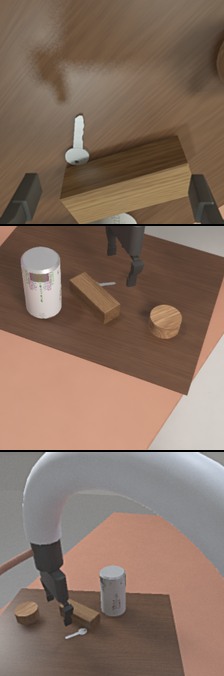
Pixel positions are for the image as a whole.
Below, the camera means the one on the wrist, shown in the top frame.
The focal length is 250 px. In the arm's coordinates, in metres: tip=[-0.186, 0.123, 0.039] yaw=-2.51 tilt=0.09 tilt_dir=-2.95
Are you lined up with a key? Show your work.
Key: pixel (78, 145)
Going straight down, the gripper lands at: (112, 117)
Gap right in the image: about -0.030 m
Gap up in the image: about -0.025 m
Image right, in the arm's axes = (cos(yaw), sin(yaw)) = (cos(-2.51), sin(-2.51)) = (-0.807, -0.590)
Image up, in the arm's axes = (-sin(yaw), cos(yaw)) = (0.590, -0.807)
Move = gap right * image right + gap up * image up = -0.030 * (-0.807, -0.590) + (-0.025) * (0.590, -0.807) = (0.009, 0.038) m
New position = tip + move = (-0.186, 0.123) + (0.009, 0.038) = (-0.177, 0.161) m
Distance to move = sqrt(0.009^2 + 0.038^2) = 0.039 m
Lined up (within 0.02 m)? 0.039 >= 0.02, so no
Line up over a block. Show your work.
Block: pixel (126, 181)
Going straight down, the gripper lands at: (112, 117)
Gap right in the image: about 0.009 m
Gap up in the image: about -0.036 m
Image right, in the arm's axes = (cos(yaw), sin(yaw)) = (cos(-2.51), sin(-2.51)) = (-0.807, -0.590)
Image up, in the arm's axes = (-sin(yaw), cos(yaw)) = (0.590, -0.807)
Move = gap right * image right + gap up * image up = 0.009 * (-0.807, -0.590) + (-0.036) * (0.590, -0.807) = (-0.029, 0.024) m
New position = tip + move = (-0.186, 0.123) + (-0.029, 0.024) = (-0.215, 0.147) m
Distance to move = sqrt((-0.029)^2 + 0.024^2) = 0.038 m
Lined up already (within 0.02 m)? 0.038 >= 0.02, so no
